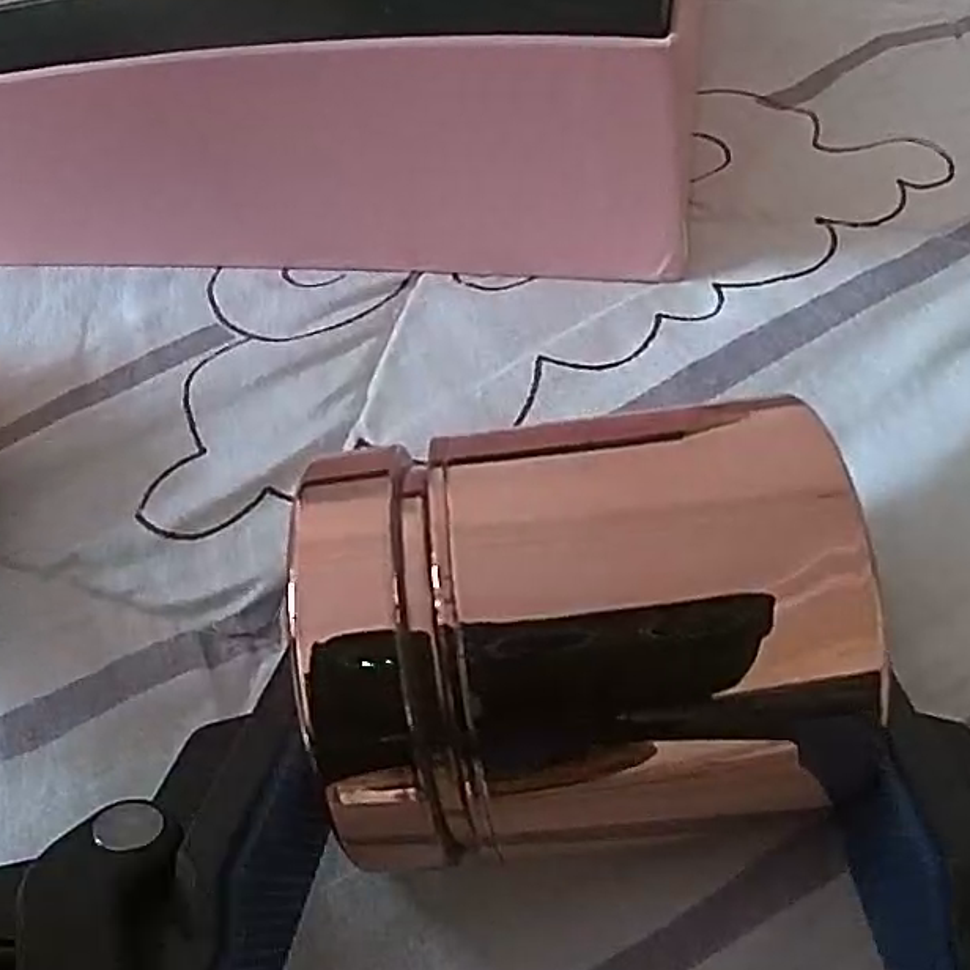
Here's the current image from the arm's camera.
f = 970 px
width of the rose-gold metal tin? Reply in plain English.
That'd be about 53 mm.
